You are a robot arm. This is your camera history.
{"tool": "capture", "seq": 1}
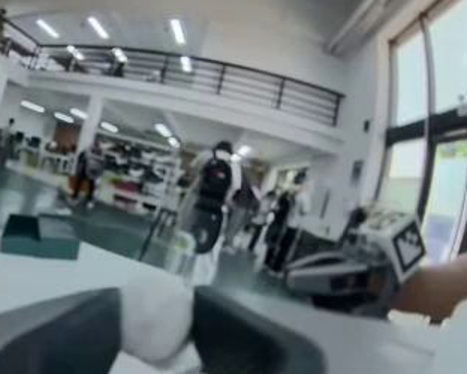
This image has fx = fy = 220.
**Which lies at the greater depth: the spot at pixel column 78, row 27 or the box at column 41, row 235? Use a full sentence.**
Comparing how far the spot at pixel column 78, row 27 and the box at column 41, row 235 are from the camera, the farther is the spot at pixel column 78, row 27.

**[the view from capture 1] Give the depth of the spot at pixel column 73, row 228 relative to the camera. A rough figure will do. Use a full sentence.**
Relative to the camera, the spot at pixel column 73, row 228 sits at a depth of 2.5 m.

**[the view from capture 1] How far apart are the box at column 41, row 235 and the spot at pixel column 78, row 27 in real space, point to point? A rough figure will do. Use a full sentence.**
A straight line from the box at column 41, row 235 to the spot at pixel column 78, row 27 would be 9.2 m long.

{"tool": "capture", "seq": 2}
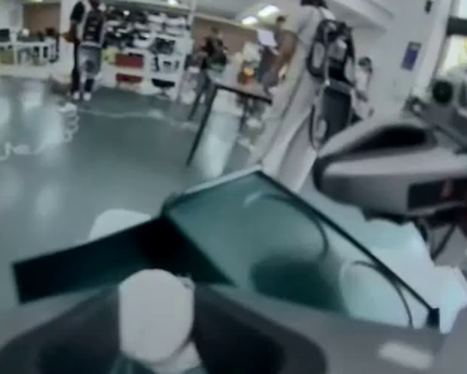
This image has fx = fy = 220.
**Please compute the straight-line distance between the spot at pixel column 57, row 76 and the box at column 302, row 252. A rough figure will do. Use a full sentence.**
The distance separating the spot at pixel column 57, row 76 and the box at column 302, row 252 is roughly 3.8 m.

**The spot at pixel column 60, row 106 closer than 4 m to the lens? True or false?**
true

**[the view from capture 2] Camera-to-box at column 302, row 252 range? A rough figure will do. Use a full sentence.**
The range from the camera to the box at column 302, row 252 is 0.2 m.

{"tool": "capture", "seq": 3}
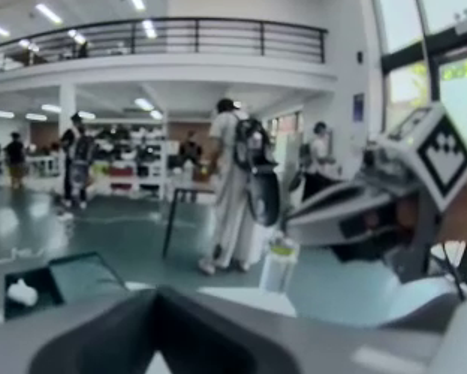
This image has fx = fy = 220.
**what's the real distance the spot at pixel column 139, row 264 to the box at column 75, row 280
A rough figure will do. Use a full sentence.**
The box at column 75, row 280 lies at a distance from the spot at pixel column 139, row 264 of about 1.7 m.

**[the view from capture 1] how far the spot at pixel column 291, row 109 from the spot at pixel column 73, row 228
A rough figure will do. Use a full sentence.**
A straight line from the spot at pixel column 291, row 109 to the spot at pixel column 73, row 228 would be 4.6 m long.

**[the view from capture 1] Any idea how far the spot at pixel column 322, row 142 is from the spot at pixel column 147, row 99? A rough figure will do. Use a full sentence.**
The real-world distance between the spot at pixel column 322, row 142 and the spot at pixel column 147, row 99 is approximately 3.6 m.

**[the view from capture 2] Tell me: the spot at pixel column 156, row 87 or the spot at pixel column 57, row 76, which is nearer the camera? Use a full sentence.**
Of the two, the spot at pixel column 156, row 87 and the spot at pixel column 57, row 76, the one nearest the camera is the spot at pixel column 57, row 76.

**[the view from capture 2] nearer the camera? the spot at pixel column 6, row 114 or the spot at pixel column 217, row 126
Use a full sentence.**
In the depth comparison of the spot at pixel column 6, row 114 and the spot at pixel column 217, row 126, the closer one is the spot at pixel column 6, row 114.

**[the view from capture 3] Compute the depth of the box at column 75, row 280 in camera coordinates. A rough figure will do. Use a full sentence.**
The distance from the camera to the box at column 75, row 280 is 0.4 m.

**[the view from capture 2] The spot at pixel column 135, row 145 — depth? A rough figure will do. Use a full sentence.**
Along the camera's viewing axis, the spot at pixel column 135, row 145 is 1.9 m out.

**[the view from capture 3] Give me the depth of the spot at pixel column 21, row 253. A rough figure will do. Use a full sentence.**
The camera's distance to the spot at pixel column 21, row 253 comes out to 1.5 m.

